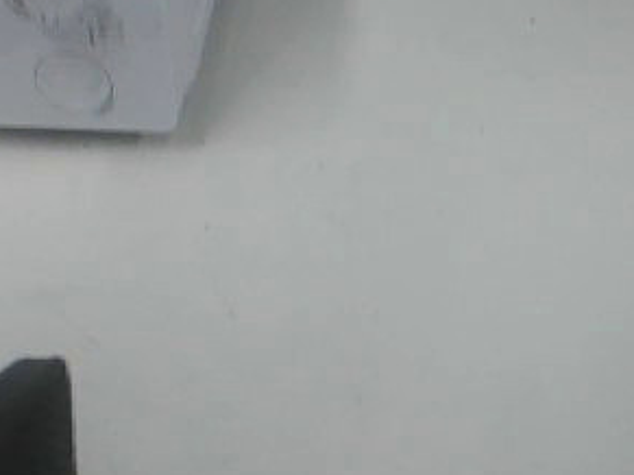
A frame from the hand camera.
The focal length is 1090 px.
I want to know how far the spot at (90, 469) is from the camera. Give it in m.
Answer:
0.437 meters
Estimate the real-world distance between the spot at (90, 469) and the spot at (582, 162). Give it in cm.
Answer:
28.2 centimeters
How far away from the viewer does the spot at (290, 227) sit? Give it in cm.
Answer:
52.2 centimeters
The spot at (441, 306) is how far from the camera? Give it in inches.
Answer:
19.2 inches
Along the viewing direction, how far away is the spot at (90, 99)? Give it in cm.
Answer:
52.8 centimeters
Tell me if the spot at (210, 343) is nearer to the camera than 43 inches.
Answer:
yes
